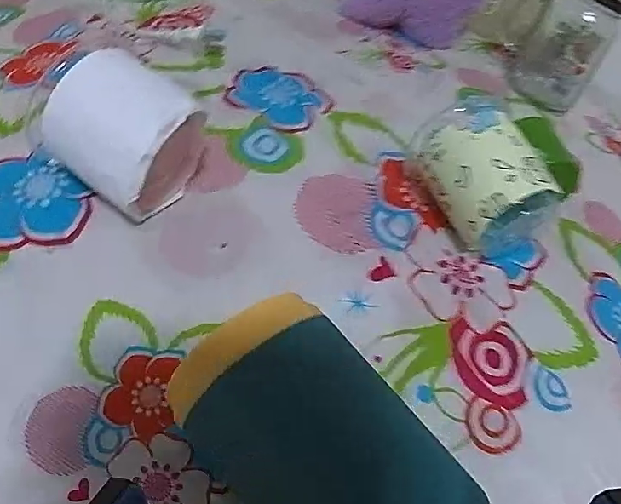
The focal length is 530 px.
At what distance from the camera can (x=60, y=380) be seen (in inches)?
7.66

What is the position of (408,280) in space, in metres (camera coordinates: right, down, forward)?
(0.051, 0.015, 0.272)

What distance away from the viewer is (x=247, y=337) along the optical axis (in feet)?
0.527

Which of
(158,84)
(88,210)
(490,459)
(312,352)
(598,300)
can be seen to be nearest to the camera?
(312,352)

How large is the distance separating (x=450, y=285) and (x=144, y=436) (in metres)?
0.175

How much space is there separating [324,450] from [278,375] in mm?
26

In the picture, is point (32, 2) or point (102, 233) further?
point (32, 2)

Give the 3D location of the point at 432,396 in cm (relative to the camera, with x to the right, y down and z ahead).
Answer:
(5.5, 6.5, 22.8)

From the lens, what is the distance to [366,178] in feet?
1.053

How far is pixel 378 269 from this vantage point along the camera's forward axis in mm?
272

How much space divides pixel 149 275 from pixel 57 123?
0.089 m

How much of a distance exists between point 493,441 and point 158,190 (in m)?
0.206

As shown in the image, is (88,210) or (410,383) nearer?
(410,383)

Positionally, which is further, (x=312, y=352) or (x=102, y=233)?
(x=102, y=233)

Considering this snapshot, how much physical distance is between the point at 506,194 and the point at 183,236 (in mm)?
166

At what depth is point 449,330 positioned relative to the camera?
10.04 inches

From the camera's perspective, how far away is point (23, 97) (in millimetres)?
313

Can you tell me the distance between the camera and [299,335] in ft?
0.532

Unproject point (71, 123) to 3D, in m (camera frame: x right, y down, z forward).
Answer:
(-0.114, -0.064, 0.228)

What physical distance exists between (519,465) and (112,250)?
0.219 meters

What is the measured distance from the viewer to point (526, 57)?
1.501 ft

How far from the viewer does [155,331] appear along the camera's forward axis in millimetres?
220

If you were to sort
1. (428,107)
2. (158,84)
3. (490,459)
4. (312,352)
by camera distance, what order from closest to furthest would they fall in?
(312,352), (490,459), (158,84), (428,107)
